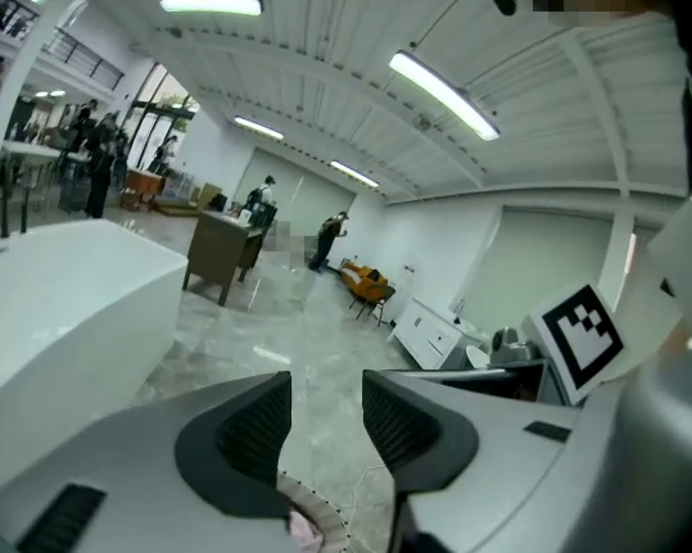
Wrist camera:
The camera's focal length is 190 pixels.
**distance from the spot at (347,114) to the spot at (335,380)?
A) 3.64 m B) 6.18 m**
A

**Estimate the distance between the camera and the spot at (430,191).
A) 15.00 m B) 29.89 m C) 3.78 m D) 7.53 m**
C

**How far does the spot at (412,291) lie from the point of view of this shot?
A) 7.04 m B) 3.58 m**
B

**Determine whether the spot at (347,114) is located at a distance greater than 5 m from the camera.
A) Yes B) No**
B

**Find the difference in distance from the camera, the spot at (302,327) versus the spot at (204,262).
A) 0.26 m B) 0.57 m**
B

**Is the spot at (335,380) set back farther from the camera than the spot at (393,209)?
A) No B) Yes**
A

**What is the true 3D distance from the spot at (204,262) to the spot at (412,291)?
A) 2.03 m B) 3.30 m C) 1.24 m**
B

